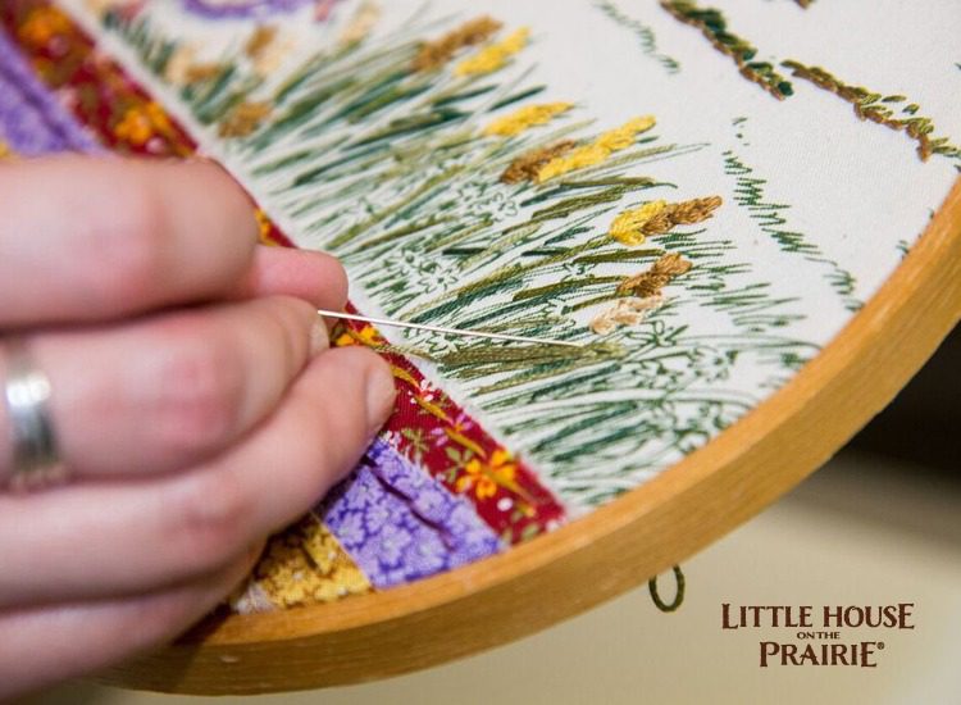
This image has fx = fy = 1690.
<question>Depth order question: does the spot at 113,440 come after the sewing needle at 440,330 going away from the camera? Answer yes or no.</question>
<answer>No.</answer>
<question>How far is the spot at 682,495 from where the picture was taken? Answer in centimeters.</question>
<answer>Somewhere near 18.3 cm.</answer>
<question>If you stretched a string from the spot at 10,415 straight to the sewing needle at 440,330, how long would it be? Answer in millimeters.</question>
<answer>They're about 66 mm apart.</answer>
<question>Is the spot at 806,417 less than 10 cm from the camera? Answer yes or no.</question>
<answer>No.</answer>
